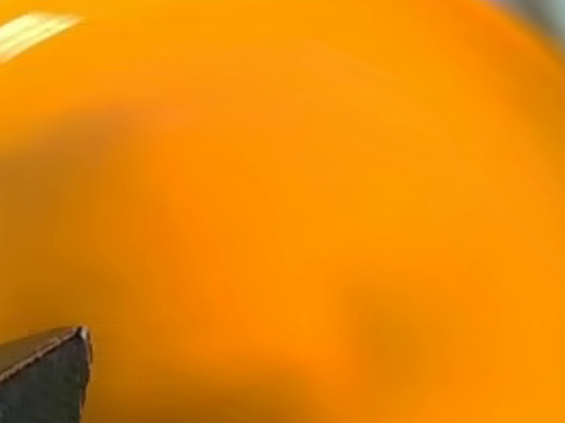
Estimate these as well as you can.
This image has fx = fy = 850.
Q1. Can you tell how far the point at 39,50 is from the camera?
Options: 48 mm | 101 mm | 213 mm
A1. 213 mm

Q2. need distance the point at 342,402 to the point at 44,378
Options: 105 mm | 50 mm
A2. 105 mm

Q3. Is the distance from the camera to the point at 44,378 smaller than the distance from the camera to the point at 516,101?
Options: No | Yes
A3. Yes

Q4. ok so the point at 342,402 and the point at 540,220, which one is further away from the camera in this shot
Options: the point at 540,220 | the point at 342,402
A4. the point at 540,220

